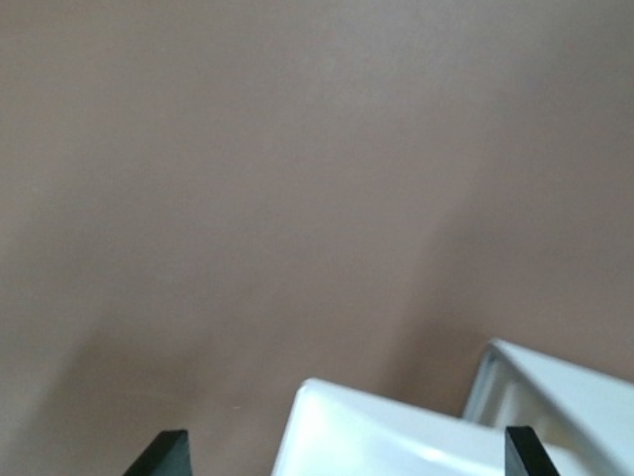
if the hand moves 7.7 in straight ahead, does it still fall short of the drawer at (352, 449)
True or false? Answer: False.
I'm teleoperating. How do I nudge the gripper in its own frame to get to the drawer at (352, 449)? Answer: Left: 0.2 in, down: 2.8 in, forward: 5.1 in.
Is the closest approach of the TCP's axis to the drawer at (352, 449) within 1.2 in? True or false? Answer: False.
